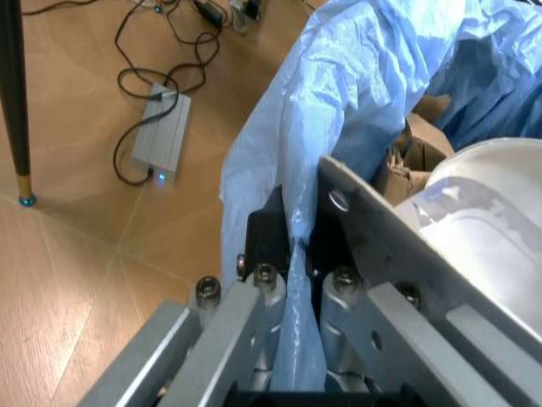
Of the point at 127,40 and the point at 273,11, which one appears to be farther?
the point at 273,11

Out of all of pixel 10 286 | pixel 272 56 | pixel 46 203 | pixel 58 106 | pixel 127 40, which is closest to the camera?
pixel 10 286

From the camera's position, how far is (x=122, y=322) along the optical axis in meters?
0.70

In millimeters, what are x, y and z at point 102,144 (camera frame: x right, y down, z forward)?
(-511, -134, 840)

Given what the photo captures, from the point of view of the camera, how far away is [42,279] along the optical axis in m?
0.66

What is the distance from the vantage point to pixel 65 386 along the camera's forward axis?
60.9 centimetres

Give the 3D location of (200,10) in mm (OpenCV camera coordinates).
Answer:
(-314, -639, 1237)

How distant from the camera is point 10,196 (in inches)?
27.32

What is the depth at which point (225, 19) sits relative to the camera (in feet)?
4.22

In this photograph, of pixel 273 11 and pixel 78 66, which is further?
pixel 273 11

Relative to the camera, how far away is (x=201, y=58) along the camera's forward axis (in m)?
1.14

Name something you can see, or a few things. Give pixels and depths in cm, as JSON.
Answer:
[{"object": "grey power strip", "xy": [161, 134], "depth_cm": 88.6}]

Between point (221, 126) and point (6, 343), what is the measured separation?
2.450 ft

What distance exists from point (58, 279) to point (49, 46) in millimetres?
595

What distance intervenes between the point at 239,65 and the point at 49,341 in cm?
97.9

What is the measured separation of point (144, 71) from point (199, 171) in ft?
1.17

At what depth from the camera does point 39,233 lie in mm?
690

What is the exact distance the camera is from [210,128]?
103.0cm
